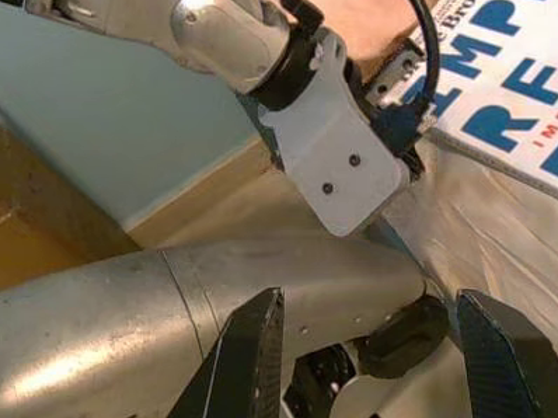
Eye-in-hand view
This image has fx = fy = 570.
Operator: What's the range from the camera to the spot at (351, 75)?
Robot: 31.3 cm or so.
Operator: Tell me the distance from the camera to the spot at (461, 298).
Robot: 10.7 cm or so.
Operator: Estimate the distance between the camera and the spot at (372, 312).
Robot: Estimated at 42.0 cm.
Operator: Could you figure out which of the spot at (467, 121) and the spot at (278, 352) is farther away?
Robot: The spot at (467, 121) is the farther one.
